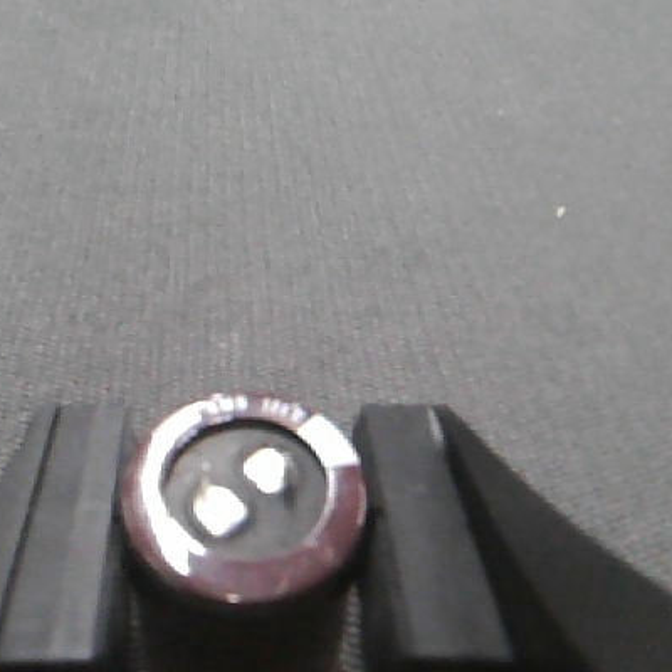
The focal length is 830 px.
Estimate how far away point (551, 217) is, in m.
0.228
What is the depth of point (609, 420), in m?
0.173
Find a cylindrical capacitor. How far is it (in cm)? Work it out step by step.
Position in the image: (241, 494)
Opposite edges: (126, 533), (362, 533)
Span in pixels = 362 - 126 = 236 px
Real span ≈ 2.4 cm
Depth = focal length · real span / span in pixels = 830 · 2.4 / 236 = 8.4 cm
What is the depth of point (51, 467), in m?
0.091
